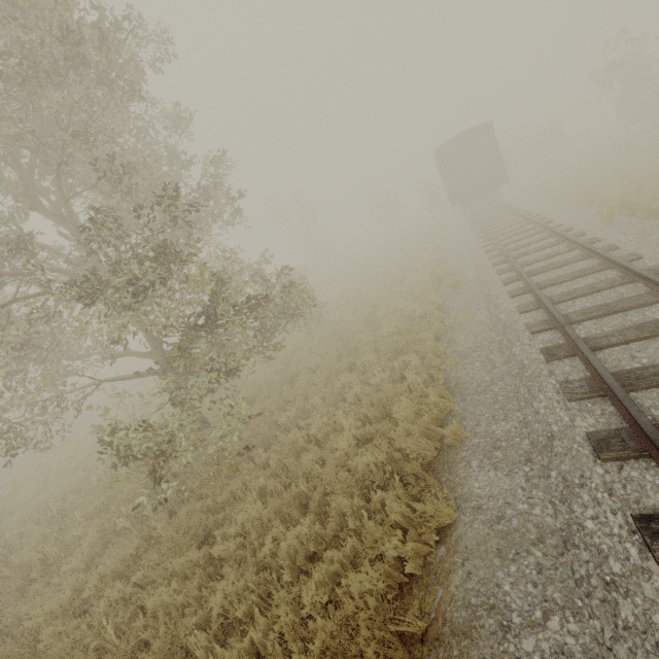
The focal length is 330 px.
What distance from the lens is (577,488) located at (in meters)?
3.29

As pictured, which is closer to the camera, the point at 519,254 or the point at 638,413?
the point at 638,413

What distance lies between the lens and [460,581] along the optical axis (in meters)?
3.19

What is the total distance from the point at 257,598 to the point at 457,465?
124 inches

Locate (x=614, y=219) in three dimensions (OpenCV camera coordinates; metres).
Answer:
(8.67, -3.34, 10.03)

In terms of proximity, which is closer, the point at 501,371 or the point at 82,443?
the point at 501,371

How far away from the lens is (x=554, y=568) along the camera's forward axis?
2.89 meters

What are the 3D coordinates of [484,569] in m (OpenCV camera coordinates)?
(1.47, 2.28, 3.13)

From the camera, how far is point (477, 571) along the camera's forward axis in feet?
10.3

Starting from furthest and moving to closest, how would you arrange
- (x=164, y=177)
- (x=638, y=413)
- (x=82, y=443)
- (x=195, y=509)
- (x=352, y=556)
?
1. (x=82, y=443)
2. (x=164, y=177)
3. (x=195, y=509)
4. (x=352, y=556)
5. (x=638, y=413)

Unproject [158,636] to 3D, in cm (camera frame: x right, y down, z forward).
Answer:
(-233, 417, 447)

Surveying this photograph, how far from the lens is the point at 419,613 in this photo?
343 cm

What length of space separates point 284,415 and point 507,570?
565 centimetres

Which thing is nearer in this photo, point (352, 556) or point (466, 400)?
point (352, 556)

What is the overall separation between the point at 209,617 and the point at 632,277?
897 cm

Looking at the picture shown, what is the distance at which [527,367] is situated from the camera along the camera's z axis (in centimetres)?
534

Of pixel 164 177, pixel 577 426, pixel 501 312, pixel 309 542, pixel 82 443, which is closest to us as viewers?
pixel 577 426

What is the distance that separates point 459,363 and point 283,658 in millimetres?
5240

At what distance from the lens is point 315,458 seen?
21.1ft

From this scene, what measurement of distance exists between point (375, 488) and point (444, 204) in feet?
107

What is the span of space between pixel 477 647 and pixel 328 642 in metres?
1.38

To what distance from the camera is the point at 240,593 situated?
14.4 ft

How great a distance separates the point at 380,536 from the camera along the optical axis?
421cm
